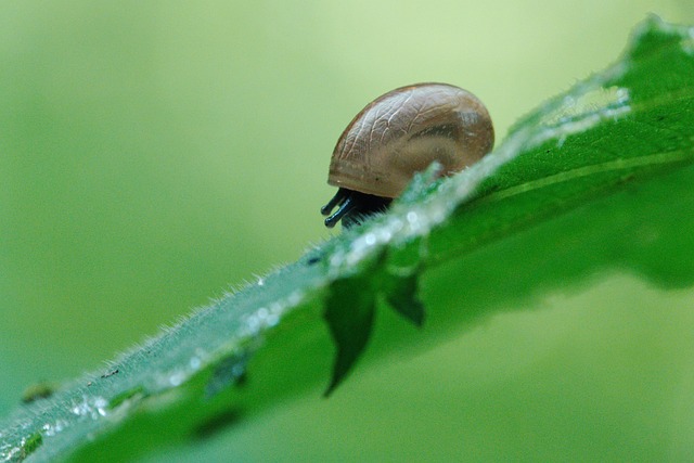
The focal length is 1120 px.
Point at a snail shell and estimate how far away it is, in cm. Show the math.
Position in the image: (408, 142)
Endpoints: (328, 181), (482, 103)
Apparent size = sqrt((482 - 328)^2 + (181 - 103)^2) = 173 px
Actual size ≈ 1.2 cm
Depth = focal length * actual size / apparent size = 1120 * 1.2 / 173 = 7.8 cm
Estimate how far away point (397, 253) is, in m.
0.043
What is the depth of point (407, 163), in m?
0.078
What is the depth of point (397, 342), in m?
0.043
